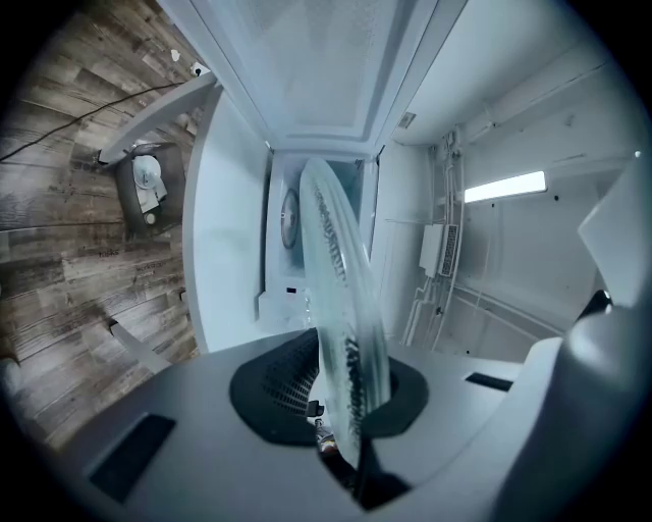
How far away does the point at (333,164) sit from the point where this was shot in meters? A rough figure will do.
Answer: 0.4 meters.
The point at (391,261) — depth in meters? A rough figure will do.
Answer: 3.1 meters.
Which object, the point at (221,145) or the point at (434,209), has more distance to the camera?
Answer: The point at (434,209).
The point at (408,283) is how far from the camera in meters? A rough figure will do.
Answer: 3.1 meters.
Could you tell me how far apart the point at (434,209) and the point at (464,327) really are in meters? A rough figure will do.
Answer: 2.5 meters.
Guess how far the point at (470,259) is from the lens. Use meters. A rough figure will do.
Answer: 2.2 meters.
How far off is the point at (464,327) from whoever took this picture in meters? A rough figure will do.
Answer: 2.2 meters.
